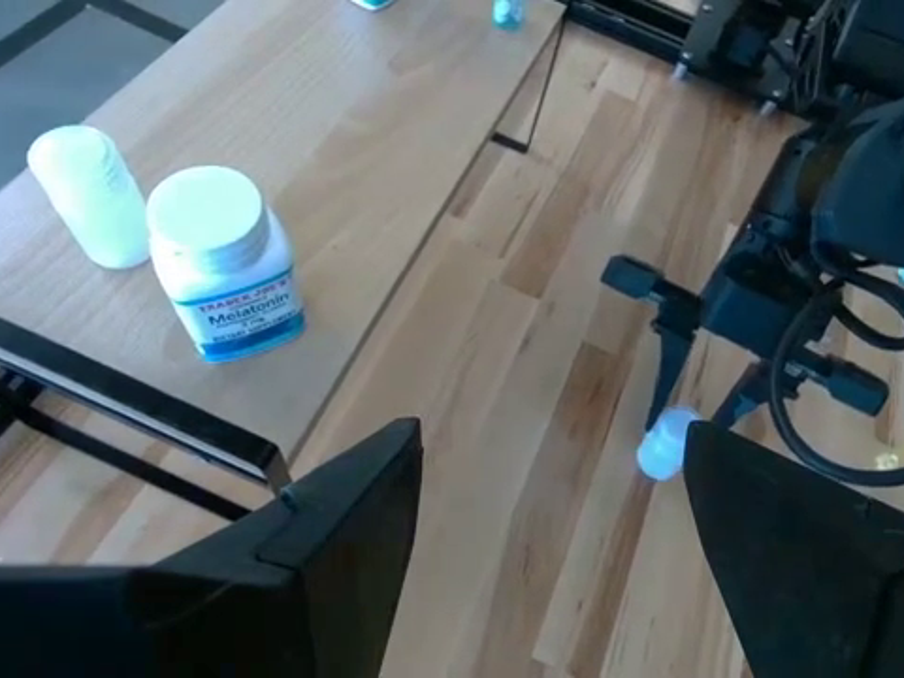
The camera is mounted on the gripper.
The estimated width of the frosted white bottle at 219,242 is 0.048 m.
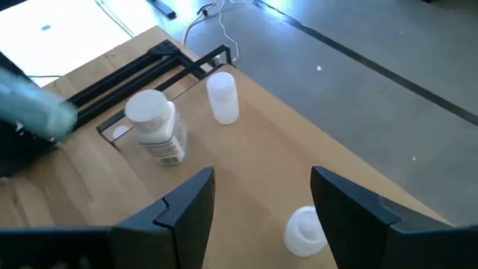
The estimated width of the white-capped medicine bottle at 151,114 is 0.047 m.
